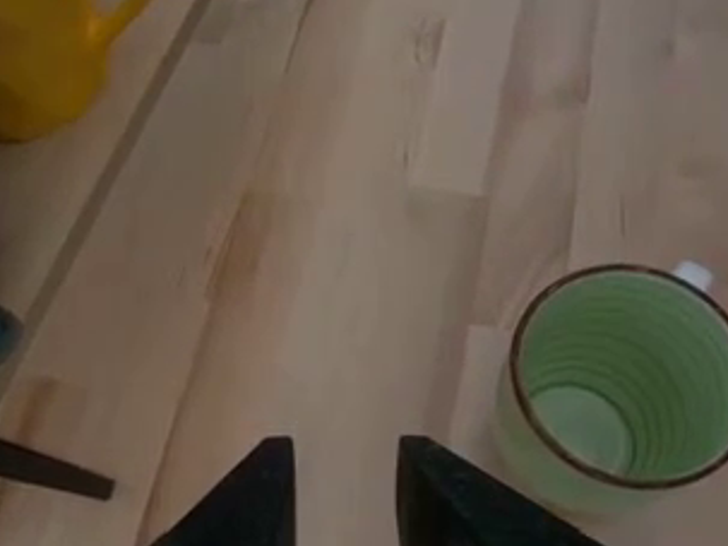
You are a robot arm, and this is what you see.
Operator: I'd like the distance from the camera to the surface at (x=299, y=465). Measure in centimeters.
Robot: 38cm
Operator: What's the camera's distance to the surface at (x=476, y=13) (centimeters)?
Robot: 52cm
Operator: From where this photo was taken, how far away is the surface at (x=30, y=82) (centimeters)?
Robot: 27cm
